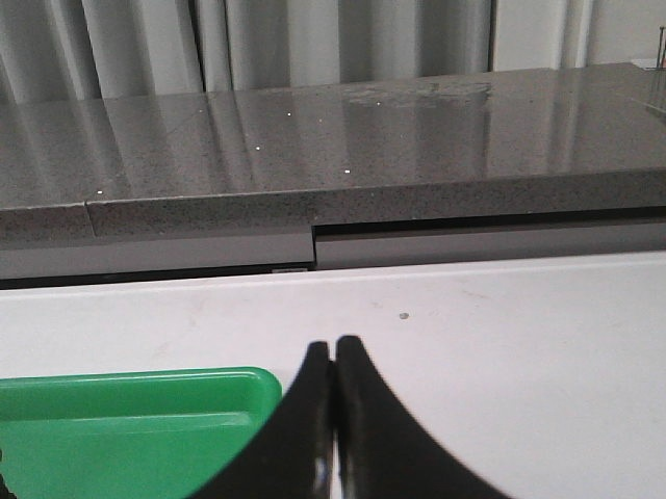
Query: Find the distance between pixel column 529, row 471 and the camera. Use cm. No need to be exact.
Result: 32 cm
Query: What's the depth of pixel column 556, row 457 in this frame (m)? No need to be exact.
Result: 0.33 m
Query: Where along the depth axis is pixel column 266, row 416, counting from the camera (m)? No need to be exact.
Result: 0.36 m
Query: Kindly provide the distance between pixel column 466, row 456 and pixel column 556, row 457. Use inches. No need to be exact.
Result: 2 in
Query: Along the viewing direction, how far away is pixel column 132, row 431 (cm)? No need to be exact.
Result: 37 cm
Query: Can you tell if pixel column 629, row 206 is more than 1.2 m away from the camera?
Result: no
